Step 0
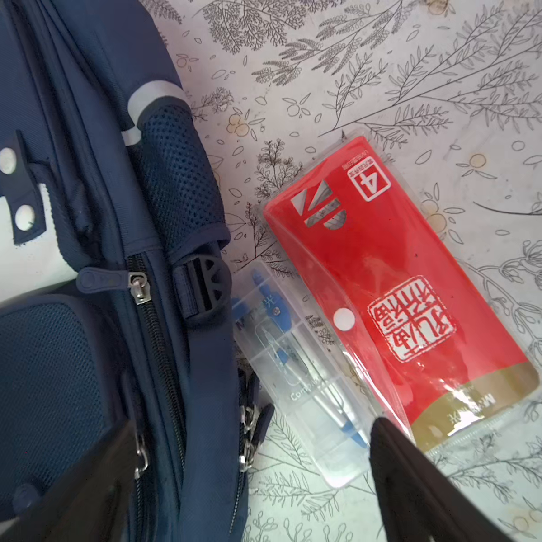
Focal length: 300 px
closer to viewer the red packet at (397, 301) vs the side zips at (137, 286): The side zips
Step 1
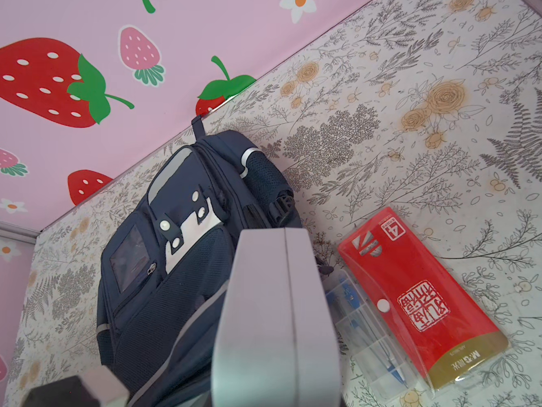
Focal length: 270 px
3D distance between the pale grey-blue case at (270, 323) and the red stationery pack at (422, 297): 10.3 inches
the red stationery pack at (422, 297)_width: 3.1 inches
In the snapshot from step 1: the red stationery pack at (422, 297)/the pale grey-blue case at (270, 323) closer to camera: The pale grey-blue case
